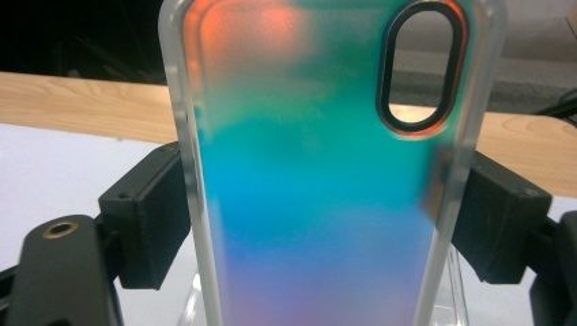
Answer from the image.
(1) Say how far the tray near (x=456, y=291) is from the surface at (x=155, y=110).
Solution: Roughly 32.3 centimetres in a straight line.
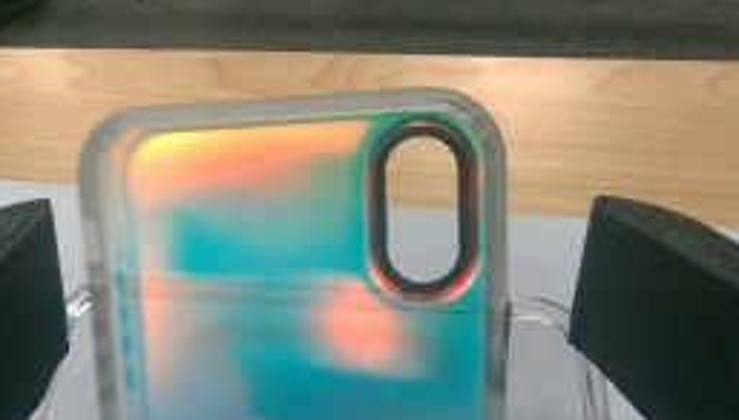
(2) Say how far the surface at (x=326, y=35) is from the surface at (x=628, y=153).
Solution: Roughly 117.2 centimetres in a straight line.
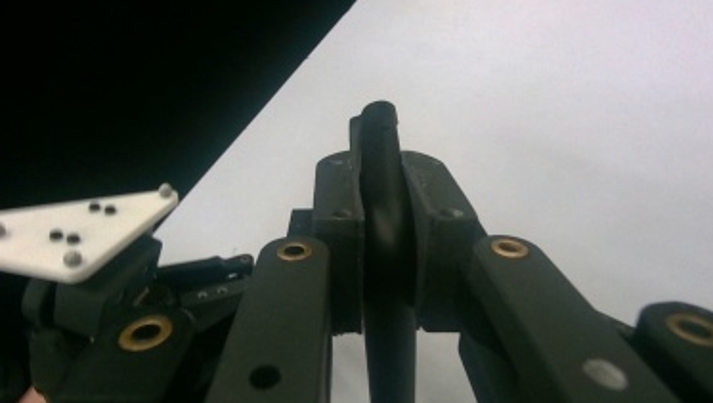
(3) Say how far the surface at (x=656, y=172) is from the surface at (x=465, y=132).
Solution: Roughly 13.2 centimetres in a straight line.
